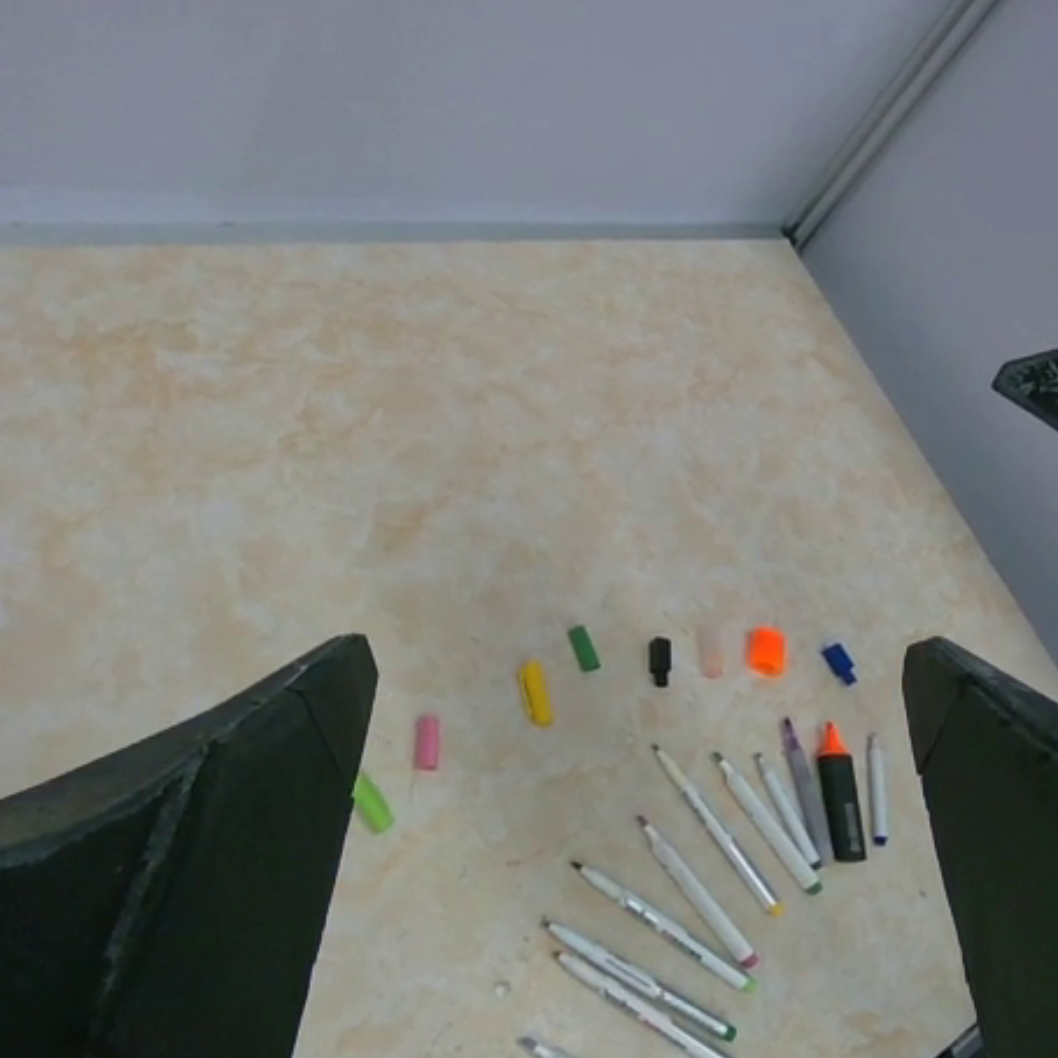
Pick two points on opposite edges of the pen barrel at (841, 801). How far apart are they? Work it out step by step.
Physical span ≈ 7.1 cm
Edges: (834, 756), (851, 860)
Apparent span = √((851 - 834)² + (860 - 756)²) = 105 px
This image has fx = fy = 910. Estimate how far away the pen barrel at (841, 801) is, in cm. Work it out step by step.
Distance from the camera = focal length × physical span / apparent span = 910 × 7.1 / 105 = 61.5 cm
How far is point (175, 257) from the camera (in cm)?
63.2
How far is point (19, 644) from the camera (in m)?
0.472
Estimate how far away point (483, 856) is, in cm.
52.4
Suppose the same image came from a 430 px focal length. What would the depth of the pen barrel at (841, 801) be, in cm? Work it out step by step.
Distance from the camera = focal length × physical span / apparent span = 430 × 7.1 / 105 = 29.1 cm
